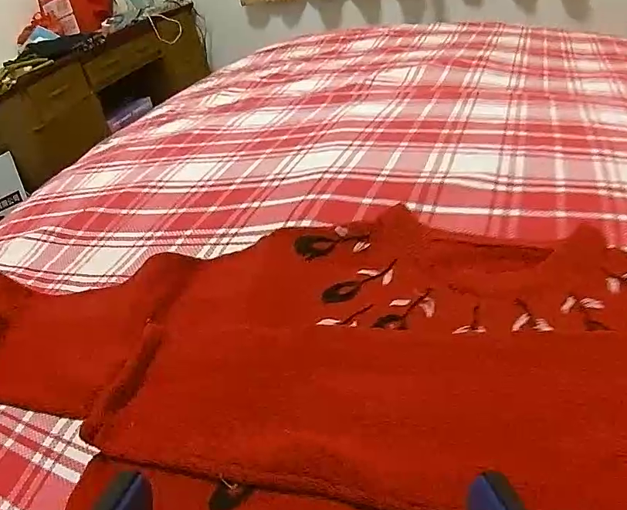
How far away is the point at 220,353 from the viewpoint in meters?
0.28

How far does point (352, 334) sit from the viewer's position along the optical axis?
273 millimetres

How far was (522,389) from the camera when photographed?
0.22 meters

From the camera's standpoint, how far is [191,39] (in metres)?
2.23

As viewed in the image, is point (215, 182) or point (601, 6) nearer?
point (215, 182)

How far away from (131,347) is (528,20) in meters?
2.03

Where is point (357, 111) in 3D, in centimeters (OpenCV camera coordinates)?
(5.7, -19.2, 60.9)

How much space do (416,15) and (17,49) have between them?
6.151ft

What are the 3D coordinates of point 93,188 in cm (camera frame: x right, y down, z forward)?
(-29.9, -10.1, 60.2)

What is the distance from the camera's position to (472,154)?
44.7 cm

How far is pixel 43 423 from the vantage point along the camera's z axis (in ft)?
0.91

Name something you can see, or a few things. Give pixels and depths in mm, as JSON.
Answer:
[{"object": "red knitted sweater", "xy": [427, 389], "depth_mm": 230}]

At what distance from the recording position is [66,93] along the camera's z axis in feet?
5.34

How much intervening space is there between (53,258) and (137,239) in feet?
0.38

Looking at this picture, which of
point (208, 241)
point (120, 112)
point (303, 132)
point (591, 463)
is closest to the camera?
point (591, 463)

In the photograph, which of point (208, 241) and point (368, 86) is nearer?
point (208, 241)

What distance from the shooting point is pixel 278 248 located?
0.36 metres

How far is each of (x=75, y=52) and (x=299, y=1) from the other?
1.04 meters
